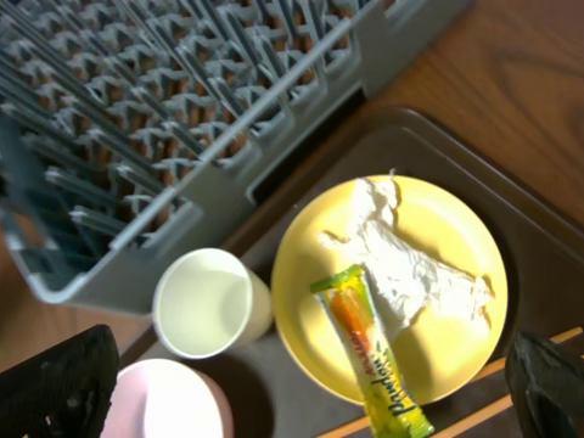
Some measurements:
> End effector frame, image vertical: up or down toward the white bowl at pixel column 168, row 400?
Down.
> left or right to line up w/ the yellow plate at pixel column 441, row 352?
Right.
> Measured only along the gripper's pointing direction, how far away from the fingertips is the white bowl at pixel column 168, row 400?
About 6.6 inches.
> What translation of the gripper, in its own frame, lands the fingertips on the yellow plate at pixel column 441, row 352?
4.1 inches to the right; 6.0 inches down; 6.4 inches forward.
